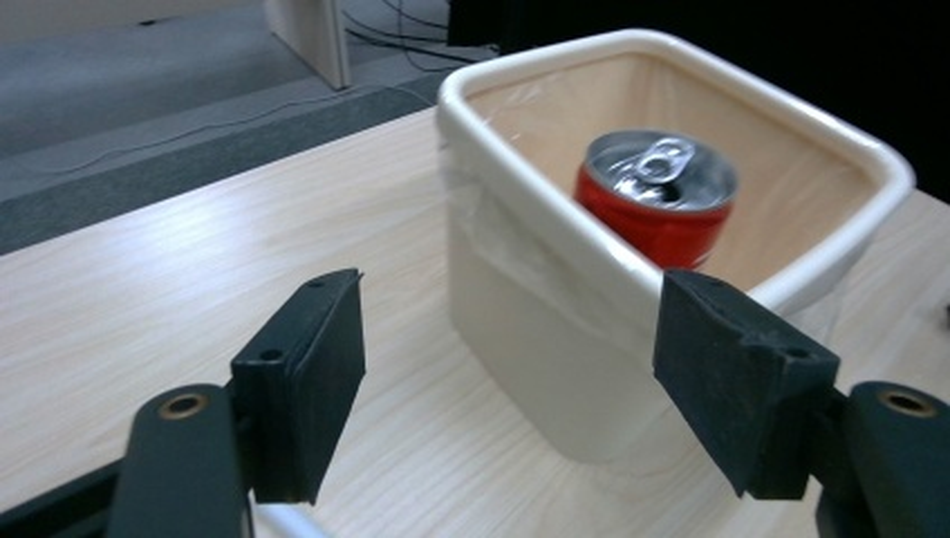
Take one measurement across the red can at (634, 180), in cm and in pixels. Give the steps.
Actual size ≈ 5.2 cm
Opposite edges: (587, 156), (720, 225)
Apparent size = √((720 − 587)² + (225 − 156)²) = 150 px
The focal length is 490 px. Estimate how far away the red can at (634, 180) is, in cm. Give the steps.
Distance from the camera = focal length × actual size / apparent size = 490 × 5.2 / 150 = 17.0 cm
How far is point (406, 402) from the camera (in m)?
0.274
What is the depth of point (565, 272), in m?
0.176
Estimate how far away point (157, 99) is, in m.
1.557
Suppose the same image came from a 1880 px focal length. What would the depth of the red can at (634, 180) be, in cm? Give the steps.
Distance from the camera = focal length × actual size / apparent size = 1880 × 5.2 / 150 = 65.2 cm
